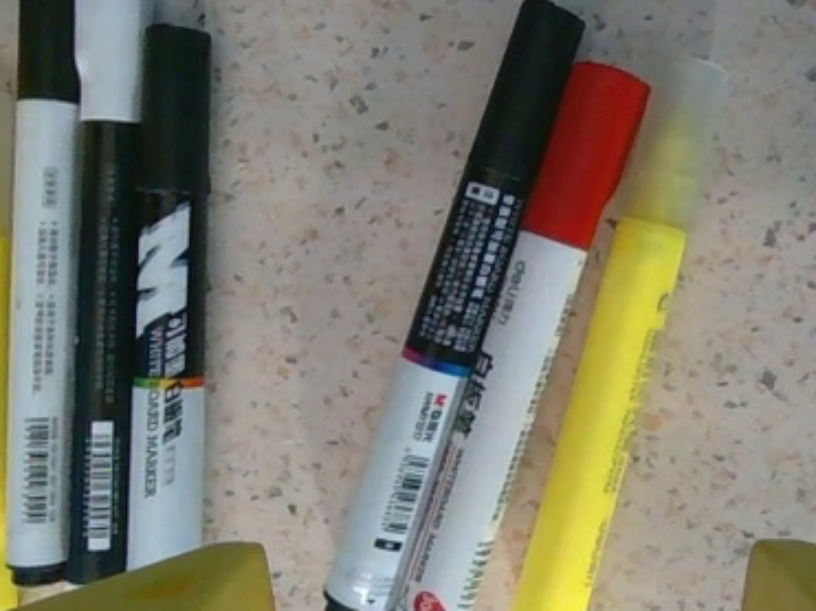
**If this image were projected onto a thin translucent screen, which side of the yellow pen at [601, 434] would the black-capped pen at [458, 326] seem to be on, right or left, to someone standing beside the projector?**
left

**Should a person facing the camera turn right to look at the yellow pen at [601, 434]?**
no

